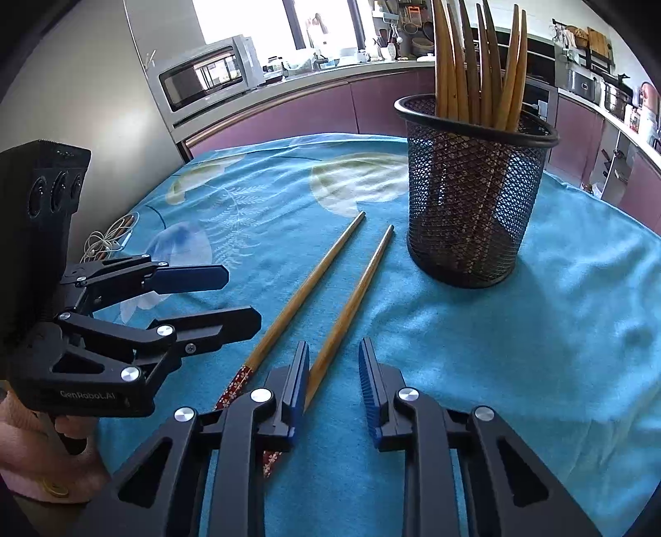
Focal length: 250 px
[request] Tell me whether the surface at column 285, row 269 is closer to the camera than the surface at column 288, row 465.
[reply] No
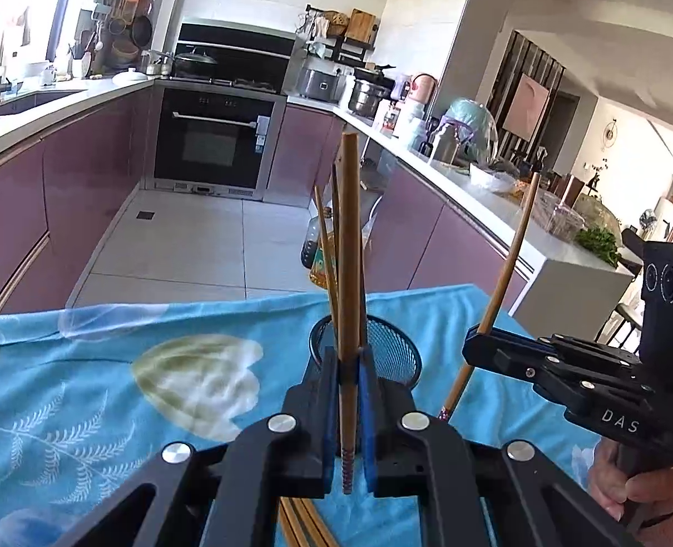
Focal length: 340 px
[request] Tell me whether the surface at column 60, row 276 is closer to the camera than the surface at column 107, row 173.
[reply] Yes
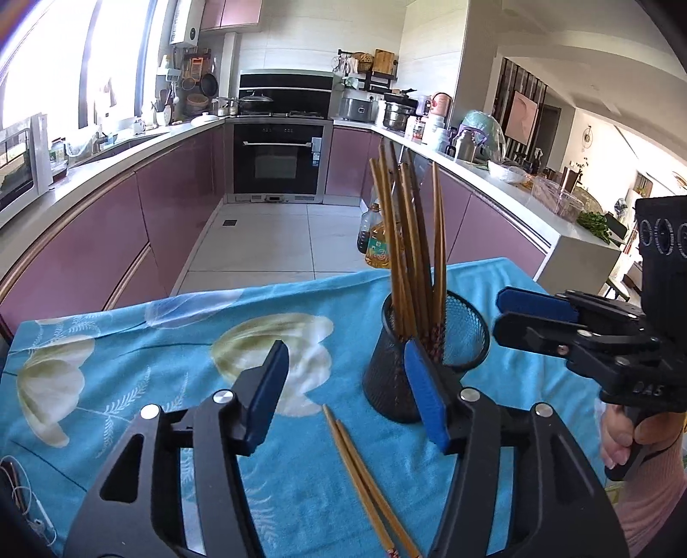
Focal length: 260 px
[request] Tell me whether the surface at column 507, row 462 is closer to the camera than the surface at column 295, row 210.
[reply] Yes
